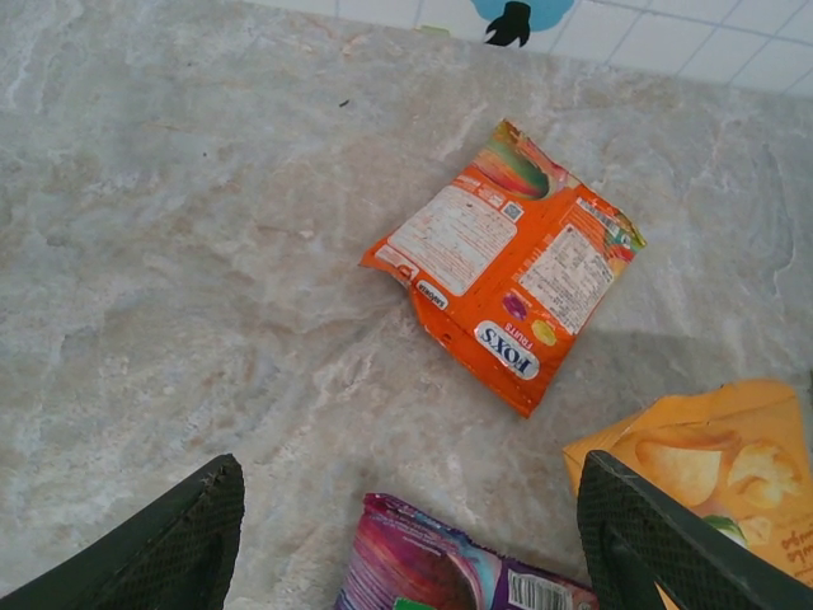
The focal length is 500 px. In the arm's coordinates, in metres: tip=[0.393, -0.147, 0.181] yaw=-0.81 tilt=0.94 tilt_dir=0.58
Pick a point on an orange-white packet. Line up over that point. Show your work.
Orange-white packet: pixel (508, 286)
Spot straight below the gripper: (330, 518)
Gap right in the picture ≈ 0.099 m
Gap up in the picture ≈ 0.130 m
Picture right, in the arm's axes = (cos(yaw), sin(yaw)) = (cos(-0.81), sin(-0.81)) = (0.689, -0.724)
Picture up, in the arm's axes = (-sin(yaw), cos(yaw)) = (0.724, 0.689)
Move = gap right * picture right + gap up * picture up = 0.099 * (0.689, -0.724) + 0.130 * (0.724, 0.689) = (0.162, 0.018) m
New position = tip + move = (0.393, -0.147) + (0.162, 0.018) = (0.555, -0.129) m
Length of the move = sqrt(0.162^2 + 0.018^2) = 0.163 m
Lined up before moving (within 0.02 m)? 0.163 >= 0.02, so no
